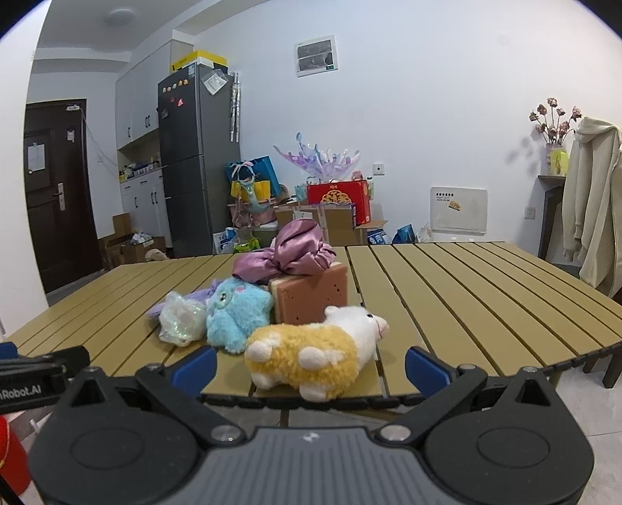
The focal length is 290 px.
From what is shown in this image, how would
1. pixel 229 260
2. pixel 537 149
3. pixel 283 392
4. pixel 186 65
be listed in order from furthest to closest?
pixel 186 65, pixel 537 149, pixel 229 260, pixel 283 392

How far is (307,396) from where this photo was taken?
0.22 metres

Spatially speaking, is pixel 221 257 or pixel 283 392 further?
pixel 221 257

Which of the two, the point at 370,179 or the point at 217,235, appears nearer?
the point at 370,179

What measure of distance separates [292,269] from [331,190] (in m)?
1.58

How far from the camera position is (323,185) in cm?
180.4

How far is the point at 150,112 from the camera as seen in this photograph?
235.0 cm

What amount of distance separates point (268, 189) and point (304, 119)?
0.68m

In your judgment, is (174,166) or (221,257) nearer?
(221,257)

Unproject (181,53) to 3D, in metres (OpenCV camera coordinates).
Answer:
(-1.402, -2.413, 2.113)

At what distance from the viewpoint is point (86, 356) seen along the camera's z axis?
0.15 meters

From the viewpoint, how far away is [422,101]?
1.72m

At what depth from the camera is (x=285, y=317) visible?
1.025 ft

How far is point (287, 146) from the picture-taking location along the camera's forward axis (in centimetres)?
226.2

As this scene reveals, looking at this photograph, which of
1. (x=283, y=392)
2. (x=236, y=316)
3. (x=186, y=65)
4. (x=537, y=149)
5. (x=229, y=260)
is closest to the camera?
(x=283, y=392)

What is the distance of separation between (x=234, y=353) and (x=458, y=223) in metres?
2.05

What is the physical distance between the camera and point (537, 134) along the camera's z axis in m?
1.42

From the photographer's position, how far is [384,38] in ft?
5.29

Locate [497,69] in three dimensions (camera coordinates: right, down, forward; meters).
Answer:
(1.354, -1.555, 1.364)

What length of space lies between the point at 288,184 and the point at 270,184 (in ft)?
0.52

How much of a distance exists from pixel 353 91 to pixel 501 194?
1.36 meters

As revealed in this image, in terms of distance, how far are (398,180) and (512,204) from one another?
2.971ft

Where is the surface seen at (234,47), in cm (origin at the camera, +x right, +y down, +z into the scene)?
(-77.2, -228.8, 206.8)
